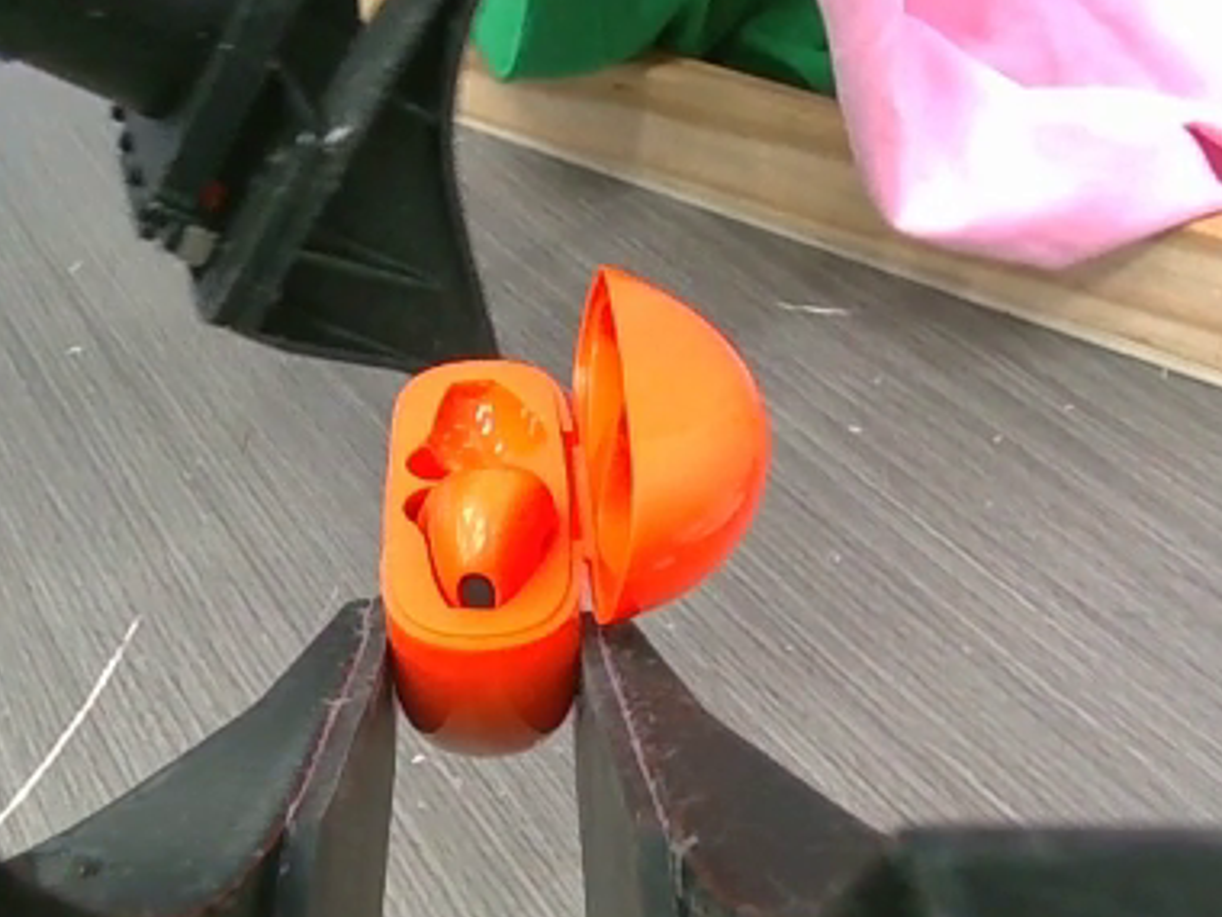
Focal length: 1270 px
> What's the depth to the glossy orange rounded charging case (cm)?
Close to 12.8 cm.
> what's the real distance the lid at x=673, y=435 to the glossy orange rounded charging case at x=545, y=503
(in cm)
I'd say 1.6 cm.
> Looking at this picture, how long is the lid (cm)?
Around 3.2 cm, longest side.
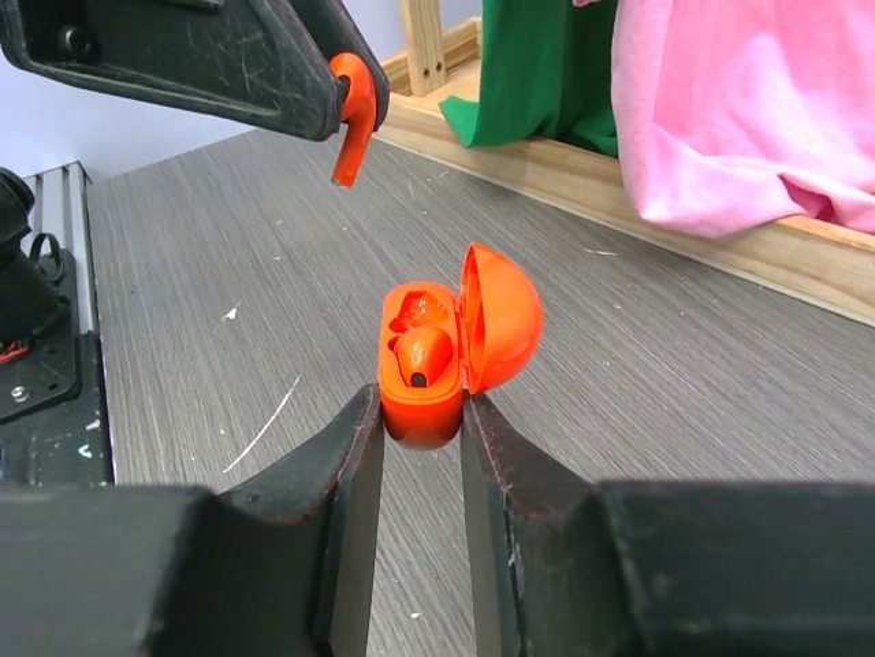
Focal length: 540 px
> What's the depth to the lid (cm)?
Close to 12.1 cm.
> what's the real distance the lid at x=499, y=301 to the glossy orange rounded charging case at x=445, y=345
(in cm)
I'd say 1.7 cm.
